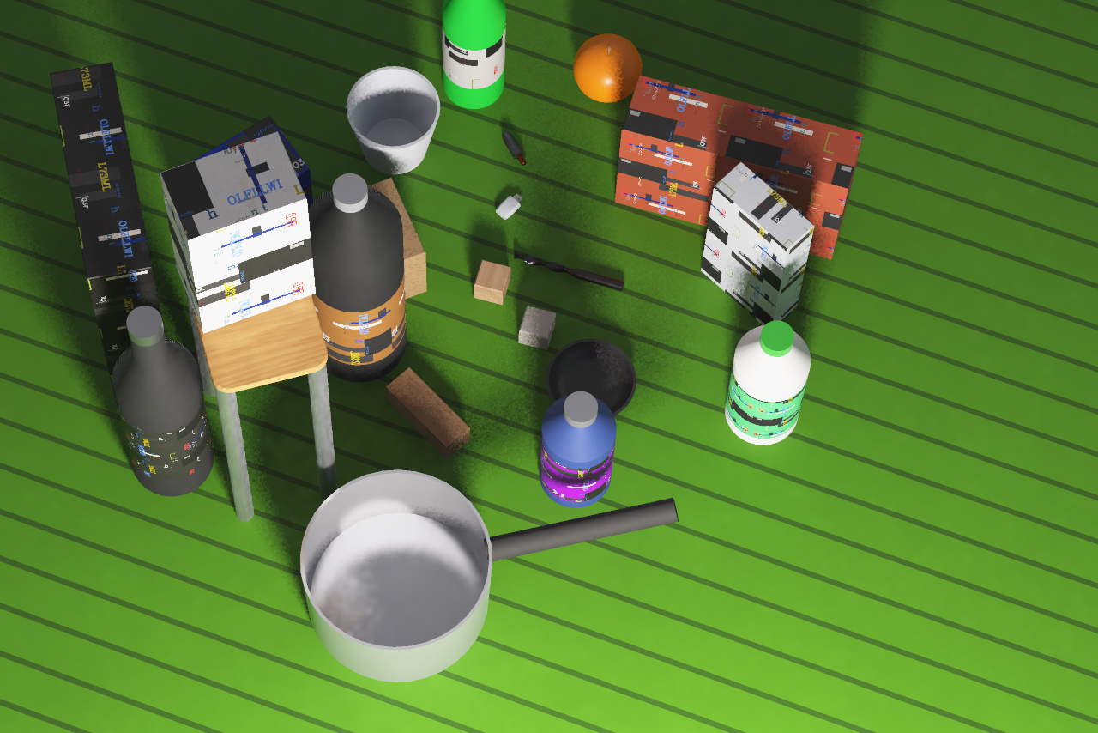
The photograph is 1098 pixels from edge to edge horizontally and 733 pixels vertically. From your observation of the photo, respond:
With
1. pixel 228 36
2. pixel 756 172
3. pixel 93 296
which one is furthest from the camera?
pixel 228 36

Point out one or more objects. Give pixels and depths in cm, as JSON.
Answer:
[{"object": "box", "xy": [239, 232], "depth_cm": 261.9}]

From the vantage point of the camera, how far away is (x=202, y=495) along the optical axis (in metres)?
3.04

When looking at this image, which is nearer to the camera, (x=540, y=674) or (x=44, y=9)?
(x=540, y=674)

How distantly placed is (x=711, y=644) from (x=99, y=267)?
2.137ft

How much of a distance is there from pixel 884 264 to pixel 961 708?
1.461ft

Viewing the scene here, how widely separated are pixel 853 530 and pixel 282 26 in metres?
0.76

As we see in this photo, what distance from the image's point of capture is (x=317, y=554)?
9.834 ft

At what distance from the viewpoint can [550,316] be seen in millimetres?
3091

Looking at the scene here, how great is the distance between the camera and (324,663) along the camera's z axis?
2.98 m

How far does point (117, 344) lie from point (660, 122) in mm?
537

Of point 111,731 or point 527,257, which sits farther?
point 527,257

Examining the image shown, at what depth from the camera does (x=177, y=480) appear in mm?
3005

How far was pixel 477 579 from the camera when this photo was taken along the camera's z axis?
3.01m

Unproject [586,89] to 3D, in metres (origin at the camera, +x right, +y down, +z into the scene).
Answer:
(0.036, -0.267, 3.184)

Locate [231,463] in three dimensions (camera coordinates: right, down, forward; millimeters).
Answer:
(-279, 85, 2904)

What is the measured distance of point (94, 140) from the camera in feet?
9.44

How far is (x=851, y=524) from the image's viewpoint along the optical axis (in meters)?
3.04
